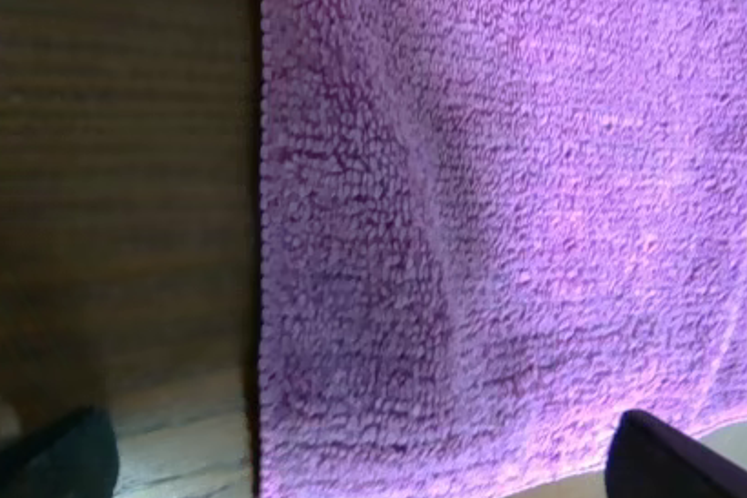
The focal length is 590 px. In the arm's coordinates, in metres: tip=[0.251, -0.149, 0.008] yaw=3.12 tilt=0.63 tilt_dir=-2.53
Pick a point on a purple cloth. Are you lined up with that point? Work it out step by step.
Purple cloth: at (600, 121)
Spot straight below the gripper: (301, 402)
Error right in the image ≈ 0.082 m
Error up in the image ≈ 0.056 m
Image right, in the arm's axes = (cos(yaw), sin(yaw)) = (cos(3.12), sin(3.12)) = (-1.000, 0.022)
Image up, in the arm's axes = (-sin(yaw), cos(yaw)) = (-0.022, -1.000)
Move = error right × image right + error up × image up = 0.082 × (-1.000, 0.022) + 0.056 × (-0.022, -1.000) = (-0.083, -0.054) m
New position = tip + move = (0.251, -0.149) + (-0.083, -0.054) = (0.168, -0.203) m
Length of the move = √((-0.083)² + (-0.054)²) = 0.099 m
Lined up (within 0.02 m)? 0.099 ≥ 0.02, so no
